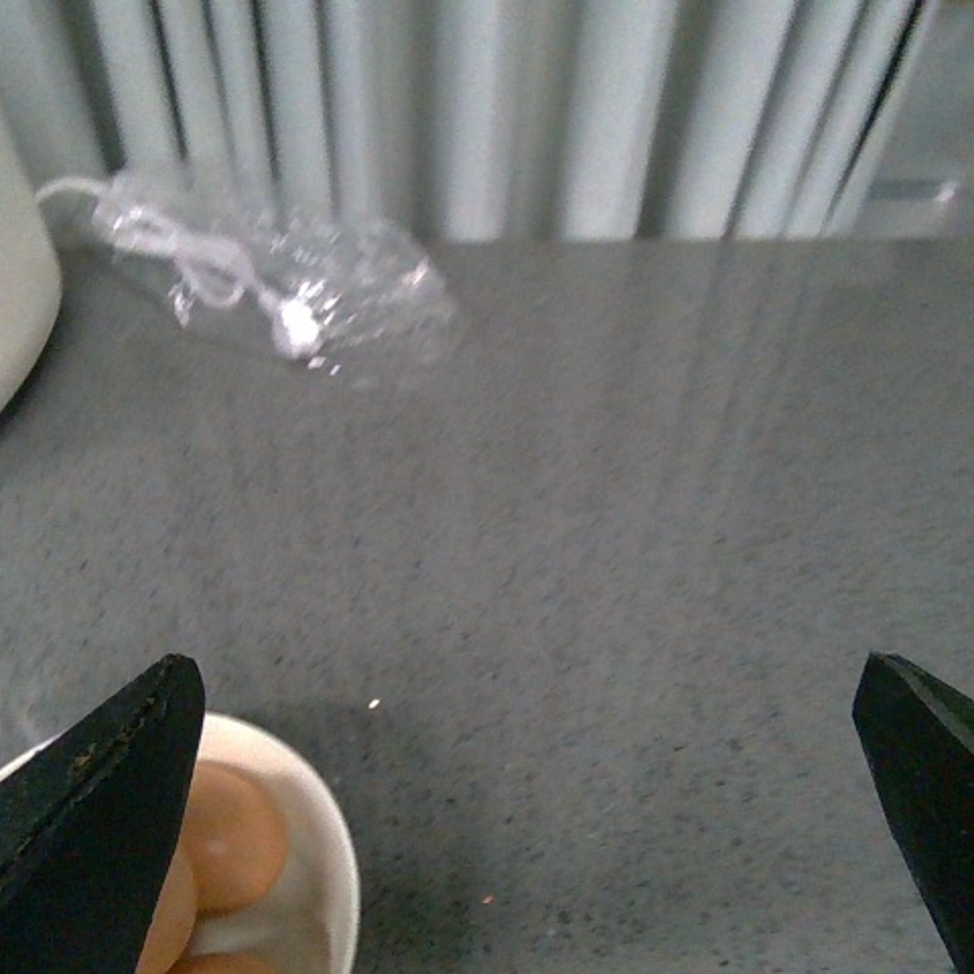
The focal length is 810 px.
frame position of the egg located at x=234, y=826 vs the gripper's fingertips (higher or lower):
Lower
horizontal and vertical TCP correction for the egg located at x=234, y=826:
Left by 0.067 metres, down by 0.123 metres
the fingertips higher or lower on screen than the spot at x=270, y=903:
Higher
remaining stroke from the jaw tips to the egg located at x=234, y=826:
0.072 metres
